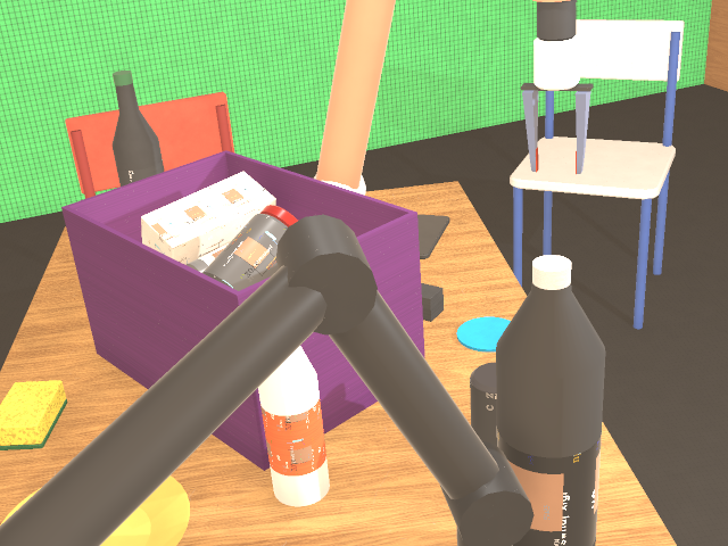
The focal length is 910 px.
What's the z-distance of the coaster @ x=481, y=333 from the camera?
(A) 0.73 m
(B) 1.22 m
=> B
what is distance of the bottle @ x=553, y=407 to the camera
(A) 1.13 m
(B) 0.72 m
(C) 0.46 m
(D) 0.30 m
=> B
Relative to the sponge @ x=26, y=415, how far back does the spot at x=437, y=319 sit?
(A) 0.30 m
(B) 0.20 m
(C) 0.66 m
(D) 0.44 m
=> B
